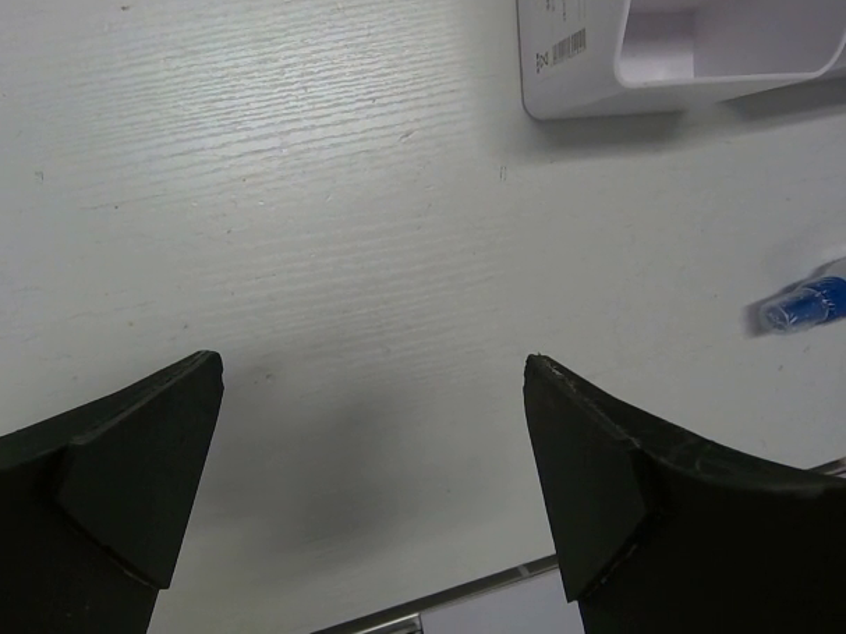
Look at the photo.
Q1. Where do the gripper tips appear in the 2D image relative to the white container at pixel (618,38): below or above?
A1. below

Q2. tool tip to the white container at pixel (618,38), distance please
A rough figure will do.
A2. about 13 cm

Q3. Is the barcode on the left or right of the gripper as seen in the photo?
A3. right

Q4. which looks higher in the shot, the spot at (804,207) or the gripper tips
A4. the spot at (804,207)

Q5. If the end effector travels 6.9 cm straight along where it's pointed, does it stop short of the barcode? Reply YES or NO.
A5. YES

